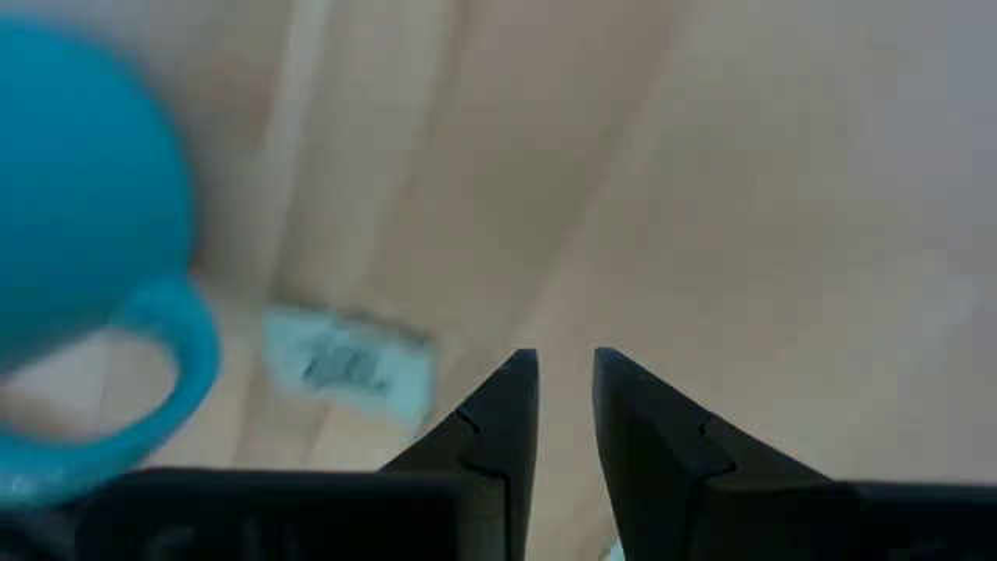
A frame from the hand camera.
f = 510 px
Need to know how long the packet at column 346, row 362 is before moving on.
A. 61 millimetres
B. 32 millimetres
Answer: A.
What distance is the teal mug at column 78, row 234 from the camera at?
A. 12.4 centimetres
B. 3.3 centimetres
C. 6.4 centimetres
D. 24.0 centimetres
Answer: A.
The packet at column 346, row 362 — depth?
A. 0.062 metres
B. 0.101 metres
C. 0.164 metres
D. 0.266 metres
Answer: C.
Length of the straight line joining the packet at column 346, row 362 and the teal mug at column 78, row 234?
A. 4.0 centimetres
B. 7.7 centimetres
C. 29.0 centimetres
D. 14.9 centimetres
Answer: B.
